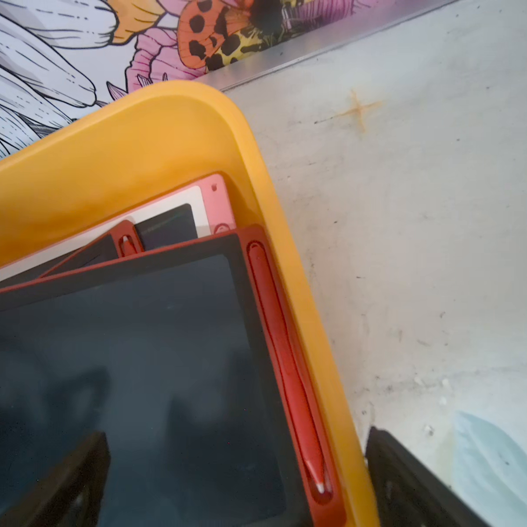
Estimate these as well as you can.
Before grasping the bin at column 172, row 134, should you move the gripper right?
no
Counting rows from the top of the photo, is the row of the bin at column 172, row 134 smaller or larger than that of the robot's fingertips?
smaller
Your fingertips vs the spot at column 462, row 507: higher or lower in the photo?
higher
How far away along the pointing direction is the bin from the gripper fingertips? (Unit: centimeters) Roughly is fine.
12 cm
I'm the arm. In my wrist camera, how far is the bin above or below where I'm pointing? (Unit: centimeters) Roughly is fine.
up: 8 cm
